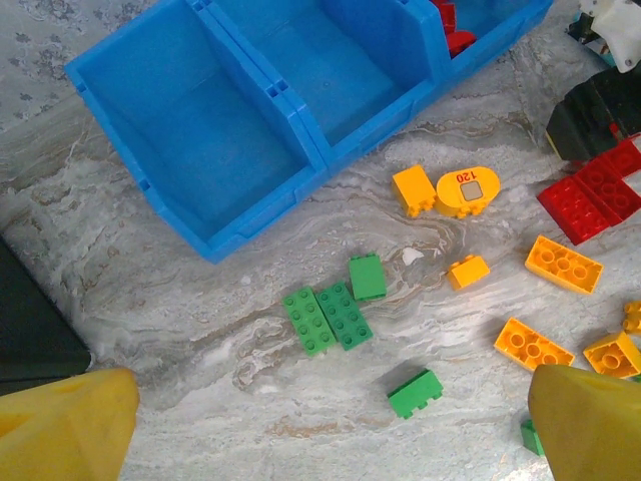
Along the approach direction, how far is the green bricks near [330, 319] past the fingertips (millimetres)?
250 millimetres
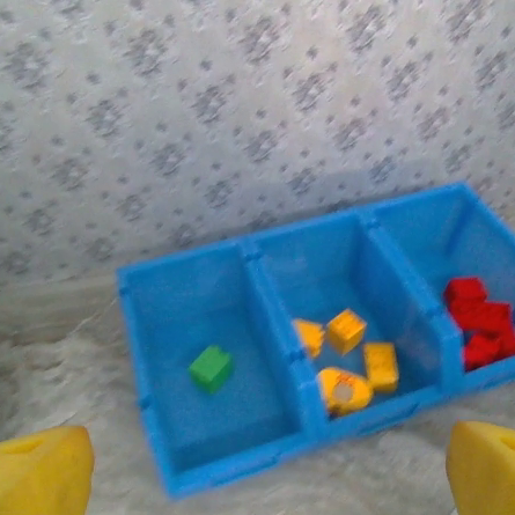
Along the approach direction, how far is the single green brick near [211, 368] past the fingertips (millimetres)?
353 millimetres
